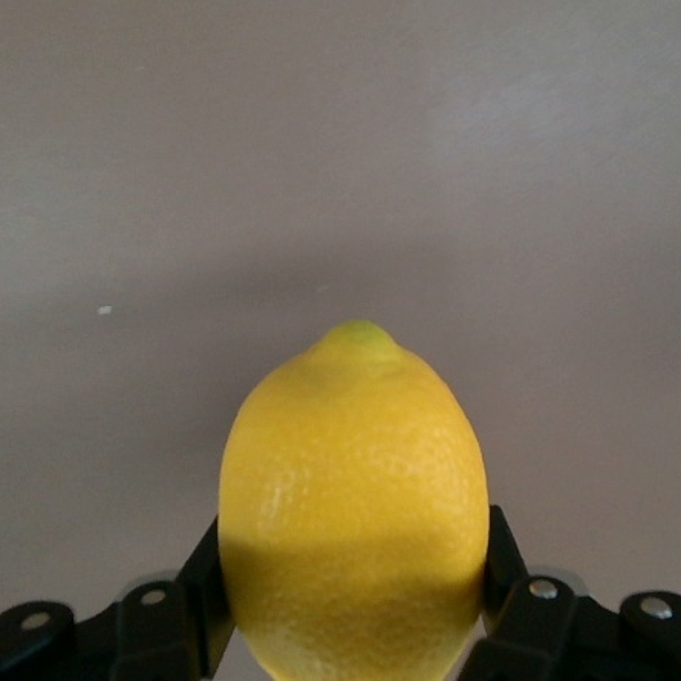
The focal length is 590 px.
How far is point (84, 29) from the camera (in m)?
0.320
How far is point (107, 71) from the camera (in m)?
0.325
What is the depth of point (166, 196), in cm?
33.9
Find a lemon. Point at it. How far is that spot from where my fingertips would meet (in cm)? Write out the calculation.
Where the fingertips would meet: at (361, 531), depth ≈ 16.4 cm
Lemon: at (354, 493), depth ≈ 11.5 cm
Ahead = object depth - fingertip depth = 11.5 - 16.4 = -4.9 cm
Right of the fingertips ≈ 0.2 cm
Down from the fingertips ≈ -2.5 cm
Total distance = √(ahead² + right² + down²) = √((-4.9)² + 0.2² + (-2.5)²) = 5.5 cm
